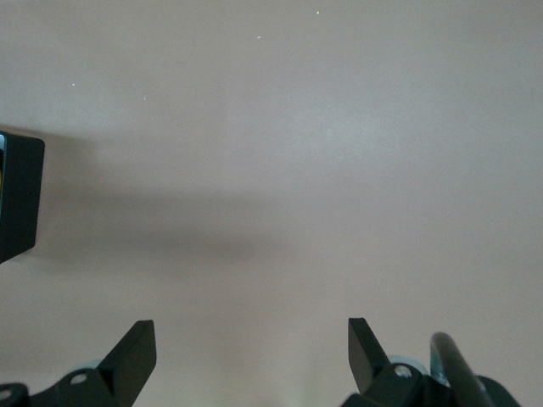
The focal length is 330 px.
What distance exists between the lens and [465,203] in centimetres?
62.4

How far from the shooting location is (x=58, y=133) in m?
0.634

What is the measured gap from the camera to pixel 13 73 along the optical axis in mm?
619

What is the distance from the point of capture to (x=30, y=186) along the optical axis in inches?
24.12

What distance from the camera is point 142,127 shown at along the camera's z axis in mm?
626

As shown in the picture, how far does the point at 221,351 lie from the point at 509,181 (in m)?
0.665

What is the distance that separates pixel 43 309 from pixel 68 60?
51.3 cm

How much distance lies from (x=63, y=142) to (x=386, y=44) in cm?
63.8

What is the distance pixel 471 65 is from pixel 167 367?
847 mm

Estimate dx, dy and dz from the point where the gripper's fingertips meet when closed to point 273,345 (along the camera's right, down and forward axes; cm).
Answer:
(1.1, 23.5, 52.2)

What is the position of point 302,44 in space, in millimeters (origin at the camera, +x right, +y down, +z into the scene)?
(52, -291, 592)

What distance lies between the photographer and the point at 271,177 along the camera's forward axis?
0.631m

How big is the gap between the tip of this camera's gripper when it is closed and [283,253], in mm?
492

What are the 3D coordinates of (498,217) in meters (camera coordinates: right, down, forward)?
(0.432, 0.024, 0.625)

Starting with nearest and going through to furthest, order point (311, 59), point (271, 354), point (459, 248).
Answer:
point (311, 59) → point (459, 248) → point (271, 354)

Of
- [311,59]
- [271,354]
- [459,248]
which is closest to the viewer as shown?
[311,59]

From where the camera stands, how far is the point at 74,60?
2.007 feet

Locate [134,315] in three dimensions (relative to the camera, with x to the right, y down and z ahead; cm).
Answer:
(-29.3, 23.2, 68.7)

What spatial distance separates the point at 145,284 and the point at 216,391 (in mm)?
280

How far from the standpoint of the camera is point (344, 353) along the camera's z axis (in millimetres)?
681

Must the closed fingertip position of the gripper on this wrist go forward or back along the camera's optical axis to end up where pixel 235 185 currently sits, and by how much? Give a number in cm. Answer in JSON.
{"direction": "forward", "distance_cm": 47.2}

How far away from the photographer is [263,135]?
0.619 meters

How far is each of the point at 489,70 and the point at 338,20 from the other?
0.287m

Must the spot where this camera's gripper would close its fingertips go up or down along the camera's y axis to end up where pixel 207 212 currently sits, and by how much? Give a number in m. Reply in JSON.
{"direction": "up", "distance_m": 0.045}

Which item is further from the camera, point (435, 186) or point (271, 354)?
point (271, 354)

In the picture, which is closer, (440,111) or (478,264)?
(440,111)

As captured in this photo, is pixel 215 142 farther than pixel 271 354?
No
